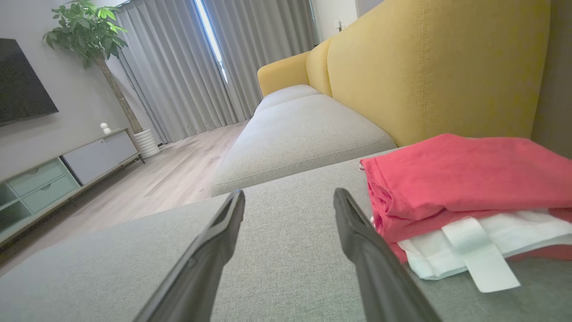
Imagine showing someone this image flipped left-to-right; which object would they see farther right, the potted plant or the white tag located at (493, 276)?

the potted plant

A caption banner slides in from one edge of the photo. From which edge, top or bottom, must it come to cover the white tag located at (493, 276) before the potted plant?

bottom

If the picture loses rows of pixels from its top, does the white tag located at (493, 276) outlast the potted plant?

yes

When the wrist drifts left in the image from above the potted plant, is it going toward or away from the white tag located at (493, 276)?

away from

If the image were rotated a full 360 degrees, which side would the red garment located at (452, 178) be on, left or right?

right

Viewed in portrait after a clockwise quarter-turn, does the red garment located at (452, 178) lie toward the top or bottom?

bottom

